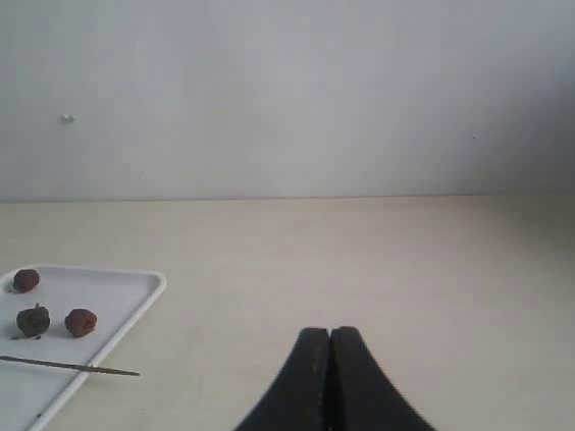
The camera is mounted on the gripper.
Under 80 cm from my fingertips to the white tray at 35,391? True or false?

True

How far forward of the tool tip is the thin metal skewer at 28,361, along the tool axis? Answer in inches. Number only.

10.5

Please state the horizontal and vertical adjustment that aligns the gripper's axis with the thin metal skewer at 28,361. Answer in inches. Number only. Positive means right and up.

[-9.9, -7.3]

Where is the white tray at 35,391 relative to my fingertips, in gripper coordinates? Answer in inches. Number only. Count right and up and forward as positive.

[-8.9, -7.5, 9.1]

